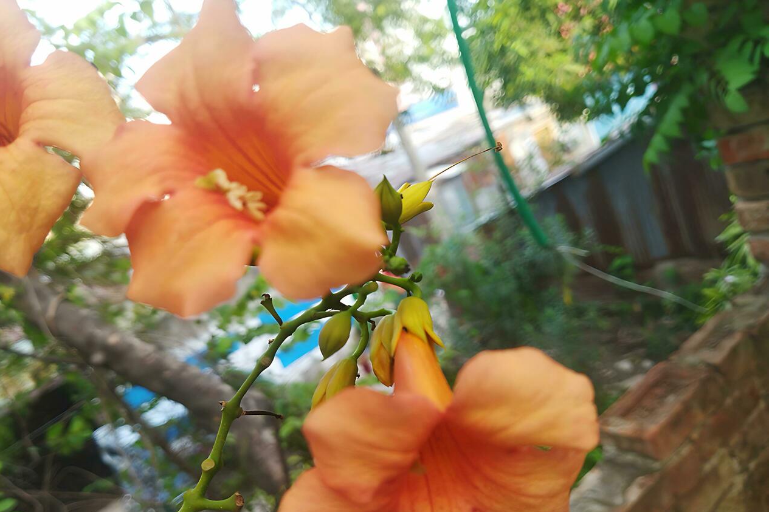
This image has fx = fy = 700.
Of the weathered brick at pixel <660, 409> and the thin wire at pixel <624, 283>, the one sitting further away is the thin wire.
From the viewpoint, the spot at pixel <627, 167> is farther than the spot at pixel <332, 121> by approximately 179.1 cm.
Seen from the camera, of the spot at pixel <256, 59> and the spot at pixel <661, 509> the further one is the spot at pixel <661, 509>.
